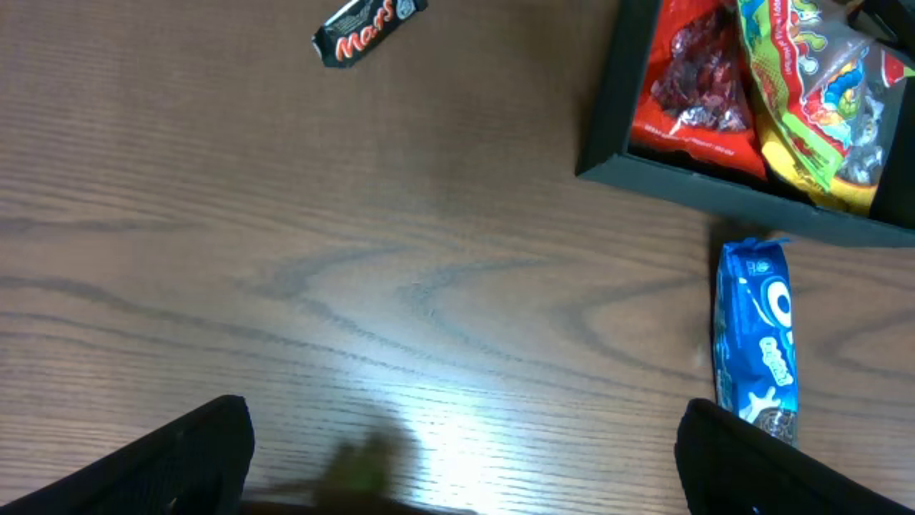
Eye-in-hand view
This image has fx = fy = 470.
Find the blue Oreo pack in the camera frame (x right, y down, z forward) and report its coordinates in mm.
(190, 52, 299)
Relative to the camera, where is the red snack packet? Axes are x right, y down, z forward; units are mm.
(147, -87, 290)
